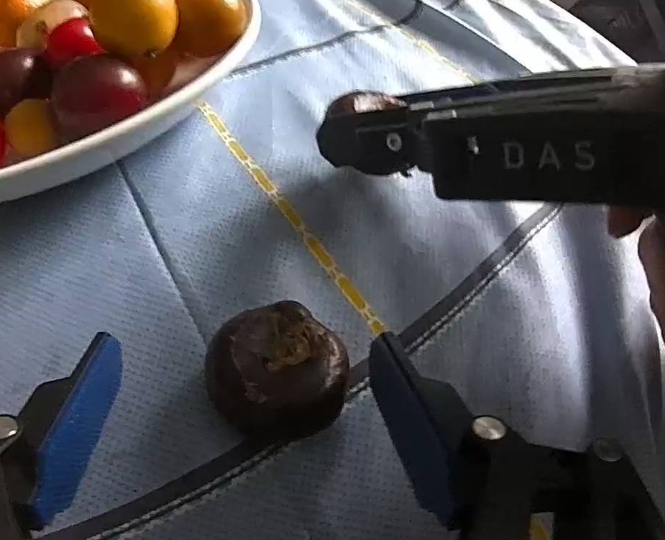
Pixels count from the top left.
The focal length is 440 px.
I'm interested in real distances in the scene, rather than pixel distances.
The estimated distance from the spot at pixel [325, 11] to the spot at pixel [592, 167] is 0.267 m.
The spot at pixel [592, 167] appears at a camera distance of 0.074 m.
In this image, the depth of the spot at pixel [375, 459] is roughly 0.126 m.
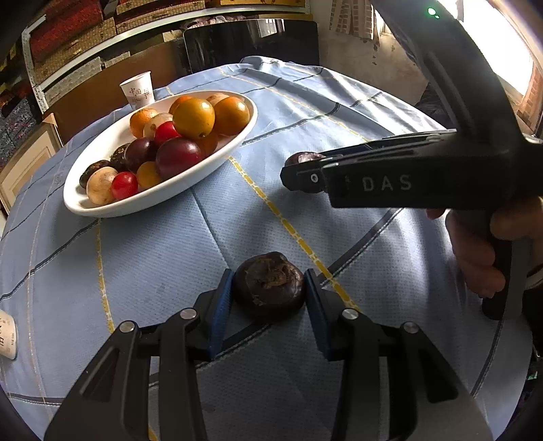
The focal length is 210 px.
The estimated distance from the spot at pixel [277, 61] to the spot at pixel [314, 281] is 0.606 m.
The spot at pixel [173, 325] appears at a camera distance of 0.068 m.
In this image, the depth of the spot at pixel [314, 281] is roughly 0.105 m.
